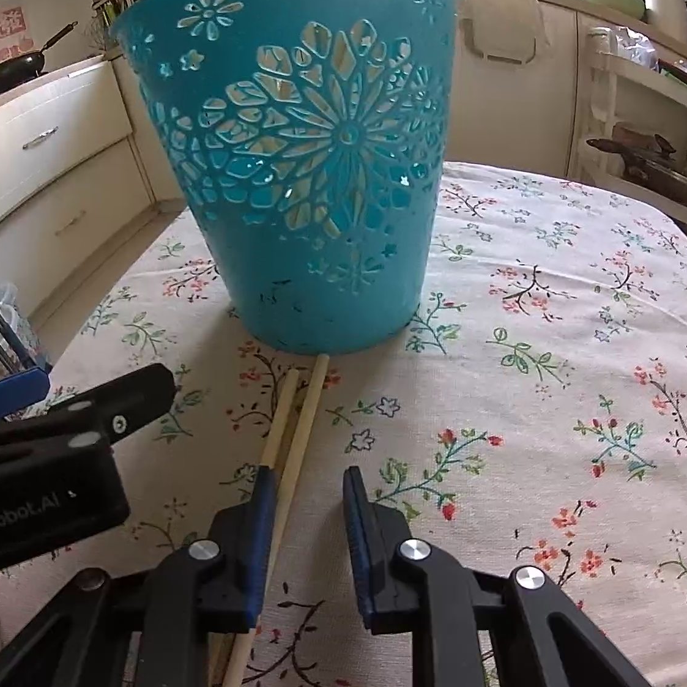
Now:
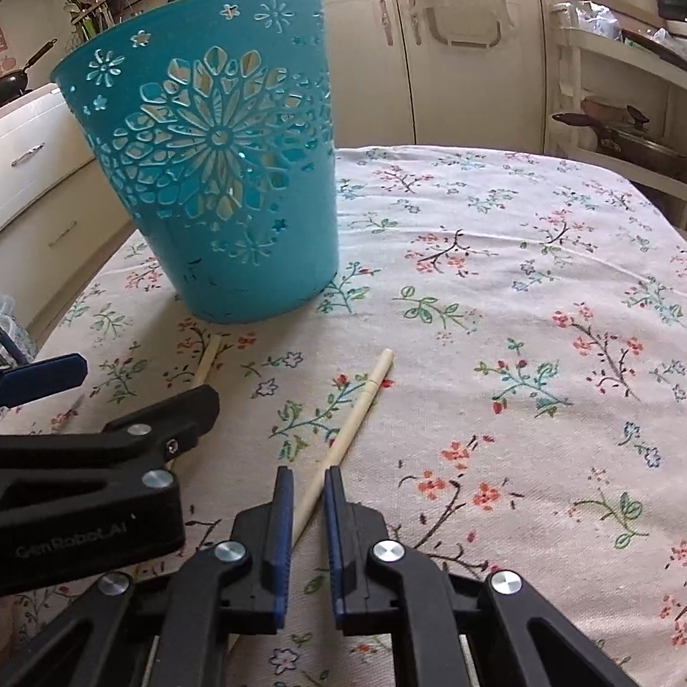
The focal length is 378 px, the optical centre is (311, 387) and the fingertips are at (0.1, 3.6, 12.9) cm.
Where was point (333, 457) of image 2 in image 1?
[449, 528]
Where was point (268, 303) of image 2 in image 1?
[355, 336]
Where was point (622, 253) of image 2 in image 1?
[680, 303]
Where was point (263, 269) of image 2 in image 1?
[359, 298]
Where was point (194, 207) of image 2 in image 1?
[297, 217]
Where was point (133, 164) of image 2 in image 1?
[224, 150]
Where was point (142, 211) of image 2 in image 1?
[220, 211]
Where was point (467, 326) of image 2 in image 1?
[562, 379]
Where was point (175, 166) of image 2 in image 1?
[284, 160]
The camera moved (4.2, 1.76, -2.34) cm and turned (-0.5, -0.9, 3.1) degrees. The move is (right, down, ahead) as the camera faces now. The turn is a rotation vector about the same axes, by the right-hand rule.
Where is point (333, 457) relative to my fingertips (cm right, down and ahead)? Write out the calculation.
Same point in image 1: (449, 528)
Lens distortion: too large to triangulate
Depth by eye ≈ 13.5 cm
Right of the camera = (x - centre x) * depth / focal length = (333 - 311) * 13.5 / 378 = 0.8 cm
Down from the camera = (y - centre y) * depth / focal length = (457 - 387) * 13.5 / 378 = 2.5 cm
From the fingertips = (right, down, depth) - fingertips = (0.8, 2.5, 13.5) - (0.1, 3.6, 12.9) = (0.7, -1.1, 0.6) cm
Is that point where the fingertips would close? maybe
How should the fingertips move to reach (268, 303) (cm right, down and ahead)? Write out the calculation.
Same point in image 1: (355, 336)
Lens distortion: small
Without the rotation = (355, 336) rotated by (0.5, 0.9, -3.1) degrees = (358, 330)
Shift in x = 358 - 268 = 90 px
Pixels from centre = 358 - 311 = 47 px
Depth = (focal length * move right - pixels from centre * move ahead) / shift = (378 * 4.2 - 47 * (-2.34)) / 90 = (1587.6 - (-109.98)) / 90 = 1697.58 / 90 = 18.9 cm
Right of the camera = (x - centre x) * depth / focal length = (268 - 311) * 18.9 / 378 = -2.1 cm
Down from the camera = (y - centre y) * depth / focal length = (303 - 387) * 18.9 / 378 = -4.2 cm
From the fingertips = (right, down, depth) - fingertips = (-2.1, -4.2, 18.9) - (0.1, 3.6, 12.9) = (-2.2, -7.8, 6.0) cm
Is that point where the fingertips would close? no
